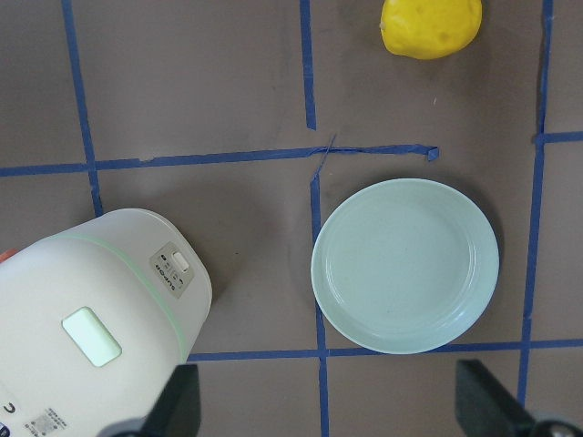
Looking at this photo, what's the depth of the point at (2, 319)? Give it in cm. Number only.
30.7
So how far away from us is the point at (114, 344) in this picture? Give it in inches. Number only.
12.2
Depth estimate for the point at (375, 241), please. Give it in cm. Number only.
46.7
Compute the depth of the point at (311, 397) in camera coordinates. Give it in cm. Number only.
52.5
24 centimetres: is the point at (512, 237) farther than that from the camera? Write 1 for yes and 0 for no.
1
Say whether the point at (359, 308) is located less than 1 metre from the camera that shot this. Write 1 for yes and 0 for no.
1
